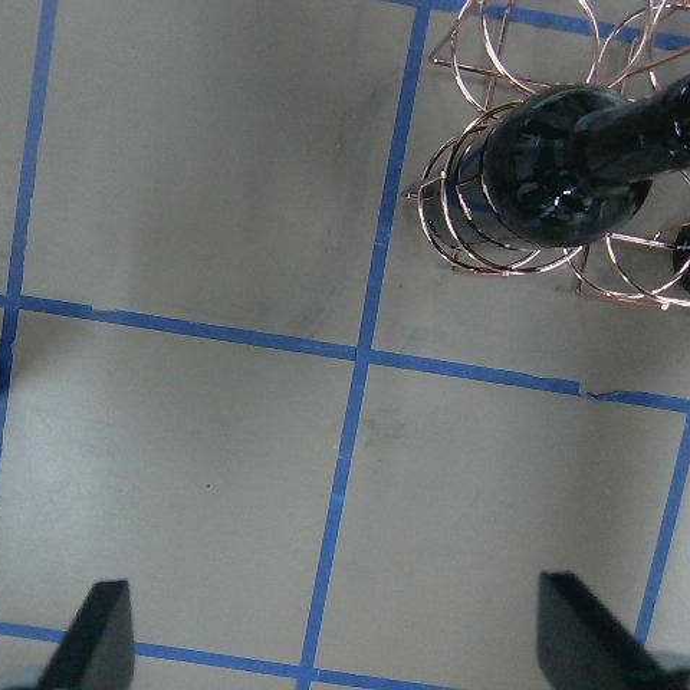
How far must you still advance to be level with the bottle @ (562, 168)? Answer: Still 12.5 centimetres.
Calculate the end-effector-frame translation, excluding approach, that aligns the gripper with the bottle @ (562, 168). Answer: Adjust 10.4 centimetres to the right and 12.1 centimetres up.
